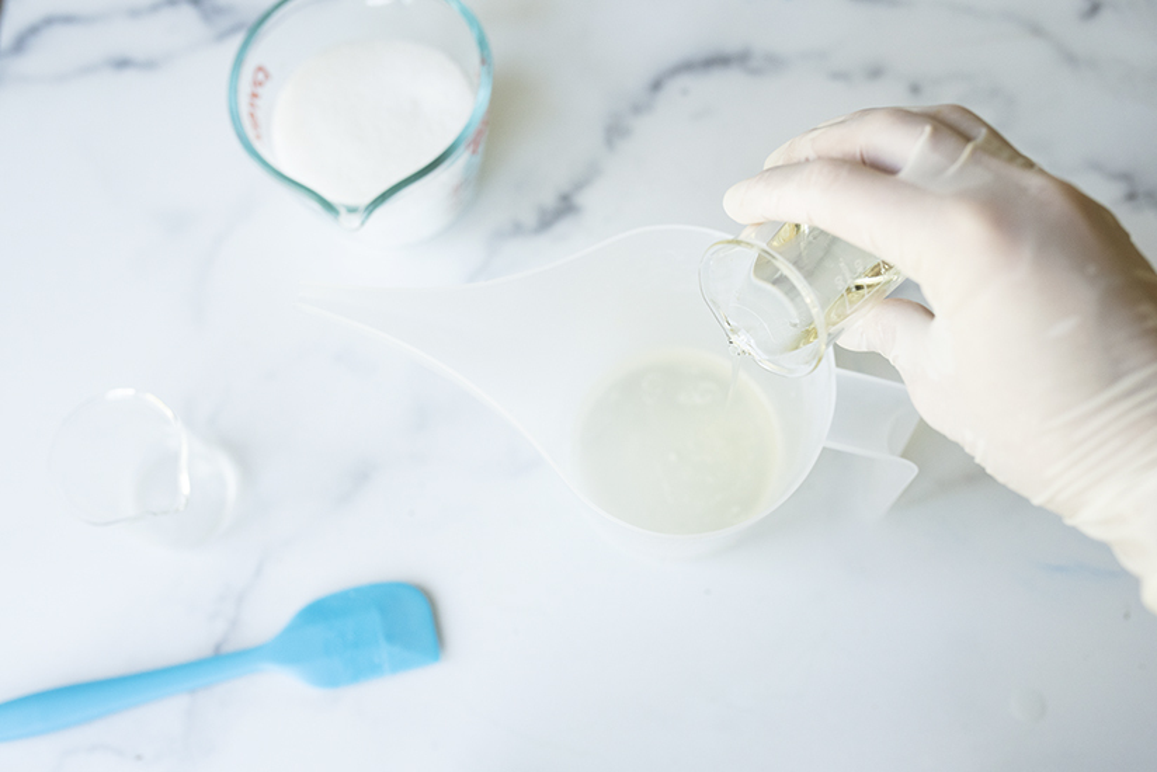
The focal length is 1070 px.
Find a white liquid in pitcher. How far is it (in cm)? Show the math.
Position in the image: (678, 444)
Edge pixels: (576, 447), (778, 444)
Apparent size = sqrt((778 - 576)^2 + (447 - 444)^2) = 202 px
Actual size: about 9.1 cm
Depth = focal length * actual size / apparent size = 1070 * 9.1 / 202 = 48.2 cm
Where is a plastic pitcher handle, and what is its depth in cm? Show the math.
Position in the image: (874, 435)
Edge pixels: (861, 374), (889, 508)
Apparent size = sqrt((889 - 861)^2 + (508 - 374)^2) = 137 px
Actual size: about 5.2 cm
Depth = focal length * actual size / apparent size = 1070 * 5.2 / 137 = 40.6 cm
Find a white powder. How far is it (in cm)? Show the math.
Position in the image: (368, 117)
Edge pixels: (275, 153), (465, 77)
Apparent size = sqrt((465 - 275)^2 + (153 - 77)^2) = 205 px
Actual size: about 8.8 cm
Depth = focal length * actual size / apparent size = 1070 * 8.8 / 205 = 45.9 cm
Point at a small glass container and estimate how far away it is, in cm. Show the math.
Position in the image: (789, 292)
Edge pixels: (704, 298), (903, 280)
Apparent size = sqrt((903 - 704)^2 + (298 - 280)^2) = 200 px
Actual size: about 7.5 cm
Depth = focal length * actual size / apparent size = 1070 * 7.5 / 200 = 40.1 cm
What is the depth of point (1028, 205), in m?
0.347
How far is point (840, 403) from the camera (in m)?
0.404
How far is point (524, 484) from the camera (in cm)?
46.8
